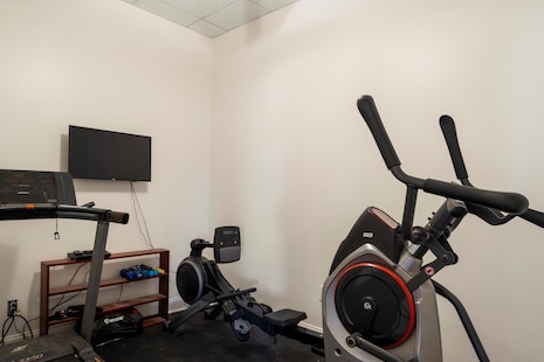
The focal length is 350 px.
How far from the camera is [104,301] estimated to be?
3212mm

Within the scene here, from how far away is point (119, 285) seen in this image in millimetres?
3316

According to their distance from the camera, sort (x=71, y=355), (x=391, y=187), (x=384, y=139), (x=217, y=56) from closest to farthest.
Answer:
(x=384, y=139) → (x=71, y=355) → (x=391, y=187) → (x=217, y=56)

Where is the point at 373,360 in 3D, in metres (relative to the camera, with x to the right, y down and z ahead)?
(0.43, 0.77, 1.52)

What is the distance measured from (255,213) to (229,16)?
2094mm

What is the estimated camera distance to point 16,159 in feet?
8.79

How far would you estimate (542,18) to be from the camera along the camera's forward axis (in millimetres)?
2253

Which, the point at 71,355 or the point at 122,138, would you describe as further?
the point at 122,138

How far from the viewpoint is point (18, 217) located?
6.84 feet

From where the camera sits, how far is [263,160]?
3650 mm

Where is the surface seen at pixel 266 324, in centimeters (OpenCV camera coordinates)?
(-5, 118, 284)

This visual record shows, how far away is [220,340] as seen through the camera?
9.94 ft

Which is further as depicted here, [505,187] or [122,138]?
[122,138]

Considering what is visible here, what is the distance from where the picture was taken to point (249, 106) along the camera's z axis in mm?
3814

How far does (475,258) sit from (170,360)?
231 cm

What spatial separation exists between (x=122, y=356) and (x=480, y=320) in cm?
259

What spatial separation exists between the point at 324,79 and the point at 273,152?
843 mm

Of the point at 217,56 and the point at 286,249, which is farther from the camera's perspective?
the point at 217,56

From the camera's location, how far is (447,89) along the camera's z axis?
8.41ft

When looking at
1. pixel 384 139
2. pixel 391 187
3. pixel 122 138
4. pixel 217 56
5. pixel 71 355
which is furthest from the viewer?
pixel 217 56

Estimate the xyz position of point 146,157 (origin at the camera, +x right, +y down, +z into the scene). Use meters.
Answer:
(-1.28, -0.24, 3.48)

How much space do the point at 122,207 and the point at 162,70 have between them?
1.52 m

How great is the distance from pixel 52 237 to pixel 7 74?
1.37 metres
